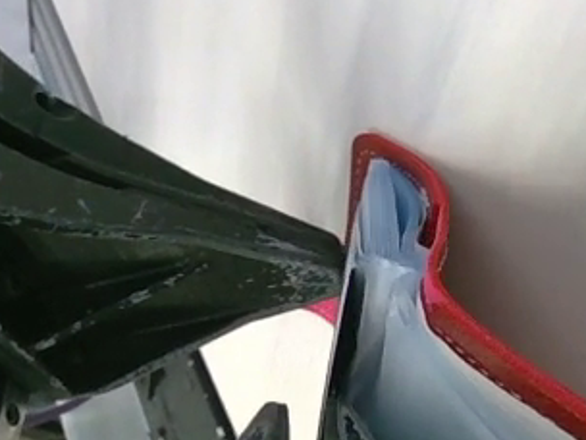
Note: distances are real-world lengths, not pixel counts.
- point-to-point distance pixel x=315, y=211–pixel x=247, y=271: 5.2 centimetres
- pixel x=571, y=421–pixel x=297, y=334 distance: 16.2 centimetres
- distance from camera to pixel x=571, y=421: 10.3 centimetres
